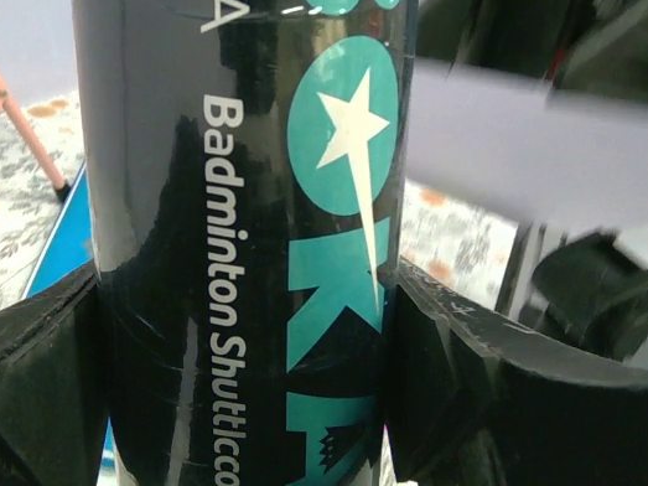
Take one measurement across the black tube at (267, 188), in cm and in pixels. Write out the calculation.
Actual span ≈ 5.5 cm
Edge pixels: (89, 188), (402, 188)
Span in pixels = 402 - 89 = 313 px
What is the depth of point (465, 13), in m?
0.274
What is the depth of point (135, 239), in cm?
8.9
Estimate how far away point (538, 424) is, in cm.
6.2
